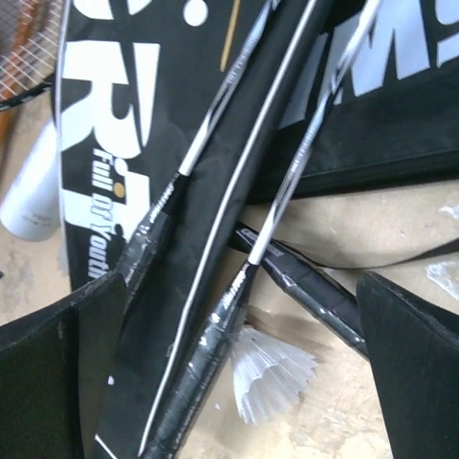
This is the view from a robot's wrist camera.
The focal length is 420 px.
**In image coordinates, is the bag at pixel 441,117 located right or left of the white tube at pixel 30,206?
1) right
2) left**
1

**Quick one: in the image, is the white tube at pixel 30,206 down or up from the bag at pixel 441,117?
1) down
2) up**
1

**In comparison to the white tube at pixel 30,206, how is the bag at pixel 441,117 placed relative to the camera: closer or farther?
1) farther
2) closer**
2

